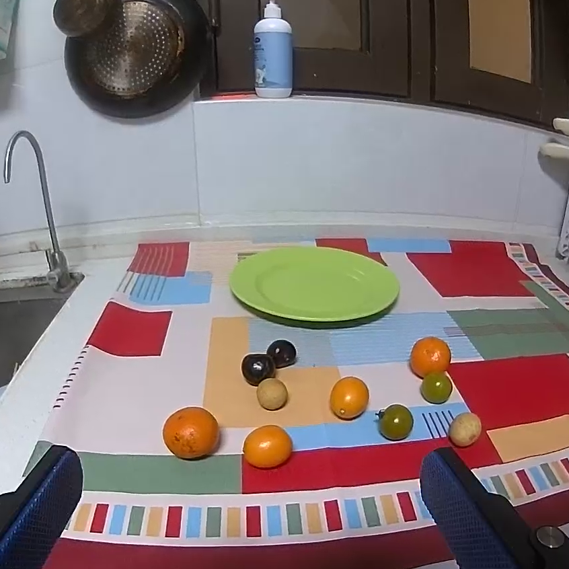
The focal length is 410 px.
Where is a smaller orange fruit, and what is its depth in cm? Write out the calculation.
Position in the image: (267, 446)
Edge pixels: (243, 446), (292, 446)
Apparent span = 292 - 243 = 49 px
Physical span ≈ 3.6 cm
Distance = focal length · physical span / apparent span = 410 · 3.6 / 49 = 30.1 cm
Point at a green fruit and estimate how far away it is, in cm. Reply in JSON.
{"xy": [436, 387], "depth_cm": 33.8}
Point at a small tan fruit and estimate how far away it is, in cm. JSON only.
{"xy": [272, 394], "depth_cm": 34.1}
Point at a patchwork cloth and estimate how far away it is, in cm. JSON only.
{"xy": [512, 407], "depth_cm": 33.1}
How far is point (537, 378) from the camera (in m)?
0.366
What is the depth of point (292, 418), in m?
0.341
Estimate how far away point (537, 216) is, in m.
0.651
